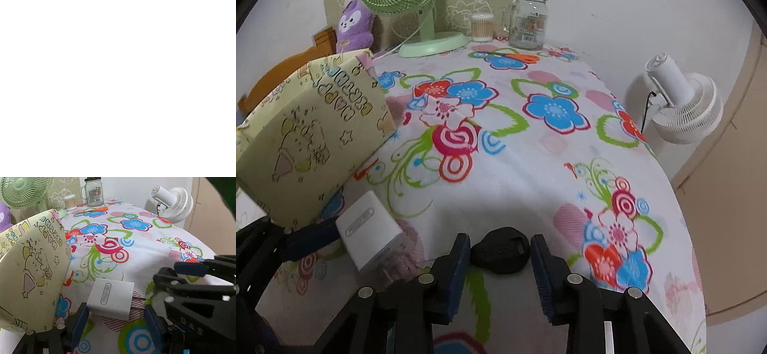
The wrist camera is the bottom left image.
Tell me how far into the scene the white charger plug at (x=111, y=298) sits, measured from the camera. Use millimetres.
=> 111 millimetres
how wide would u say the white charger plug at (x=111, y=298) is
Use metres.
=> 0.044 metres
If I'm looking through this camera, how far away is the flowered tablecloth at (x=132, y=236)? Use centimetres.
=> 22.6 centimetres
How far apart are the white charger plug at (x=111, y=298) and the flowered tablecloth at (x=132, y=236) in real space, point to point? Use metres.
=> 0.162 metres
